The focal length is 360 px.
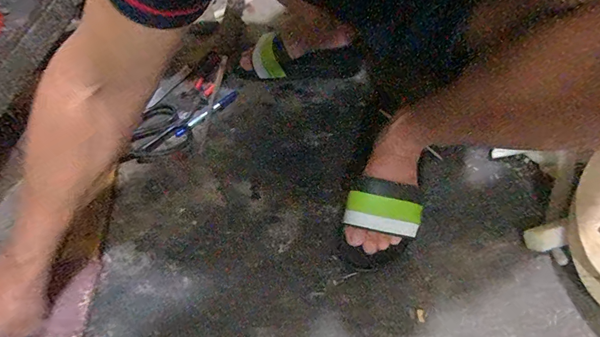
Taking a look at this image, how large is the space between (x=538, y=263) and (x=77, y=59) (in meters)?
0.598

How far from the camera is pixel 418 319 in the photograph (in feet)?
1.487

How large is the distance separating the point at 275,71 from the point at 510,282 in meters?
0.518

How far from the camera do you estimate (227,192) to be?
56.1 centimetres

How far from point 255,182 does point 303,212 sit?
9.6cm

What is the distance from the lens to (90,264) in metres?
0.478

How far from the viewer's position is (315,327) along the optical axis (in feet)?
1.486

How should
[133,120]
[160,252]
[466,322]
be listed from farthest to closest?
[160,252] → [466,322] → [133,120]

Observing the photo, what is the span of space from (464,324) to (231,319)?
0.297m

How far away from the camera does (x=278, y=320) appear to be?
0.459 metres

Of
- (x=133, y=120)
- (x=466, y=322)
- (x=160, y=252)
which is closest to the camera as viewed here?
(x=133, y=120)

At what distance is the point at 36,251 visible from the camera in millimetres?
339

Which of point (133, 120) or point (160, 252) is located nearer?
point (133, 120)

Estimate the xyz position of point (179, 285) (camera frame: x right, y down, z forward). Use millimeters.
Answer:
(-162, 157, 478)

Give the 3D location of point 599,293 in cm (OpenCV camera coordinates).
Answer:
(37.2, 15.5, 44.3)

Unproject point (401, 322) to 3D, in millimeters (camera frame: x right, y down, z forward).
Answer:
(131, 198, 458)

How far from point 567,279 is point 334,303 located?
32.3 cm

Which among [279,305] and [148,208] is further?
[148,208]

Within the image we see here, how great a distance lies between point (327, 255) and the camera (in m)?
0.500

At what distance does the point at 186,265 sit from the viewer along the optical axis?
49.5cm

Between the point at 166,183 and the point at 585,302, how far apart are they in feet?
2.016

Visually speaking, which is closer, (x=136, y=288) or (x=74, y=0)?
(x=136, y=288)

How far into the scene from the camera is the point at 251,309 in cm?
46.7
